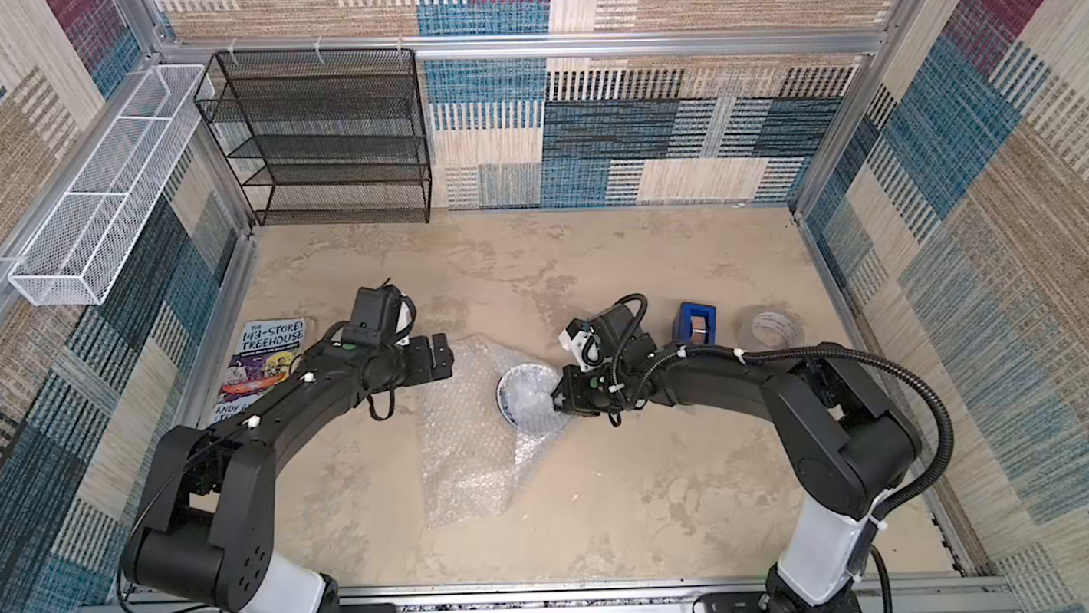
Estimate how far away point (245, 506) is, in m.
0.444
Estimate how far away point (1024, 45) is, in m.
0.726
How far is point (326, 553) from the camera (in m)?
0.820
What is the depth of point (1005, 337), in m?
0.770
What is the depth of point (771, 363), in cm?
58.2
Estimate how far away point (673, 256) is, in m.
1.162
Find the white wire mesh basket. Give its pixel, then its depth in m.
(79, 251), 0.719 m
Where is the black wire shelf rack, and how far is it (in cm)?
(310, 136), 112.1 cm
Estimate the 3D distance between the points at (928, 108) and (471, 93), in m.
0.733
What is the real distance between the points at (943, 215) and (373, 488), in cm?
94.7
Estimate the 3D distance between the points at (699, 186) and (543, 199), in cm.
33.2
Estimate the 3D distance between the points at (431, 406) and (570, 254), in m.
0.415
